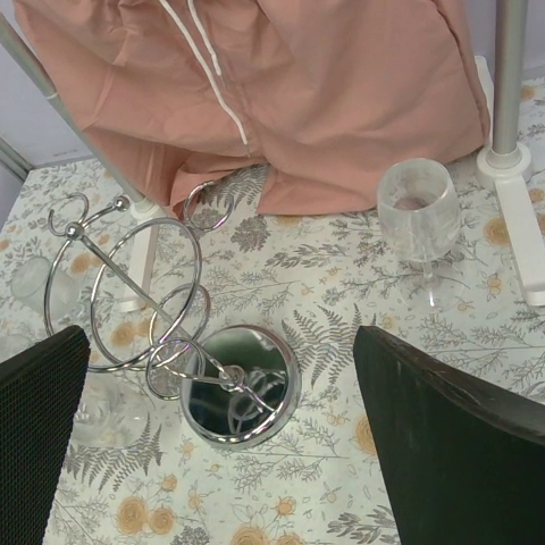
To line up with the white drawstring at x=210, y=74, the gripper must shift left.
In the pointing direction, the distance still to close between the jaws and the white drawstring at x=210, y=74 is 401 millimeters.
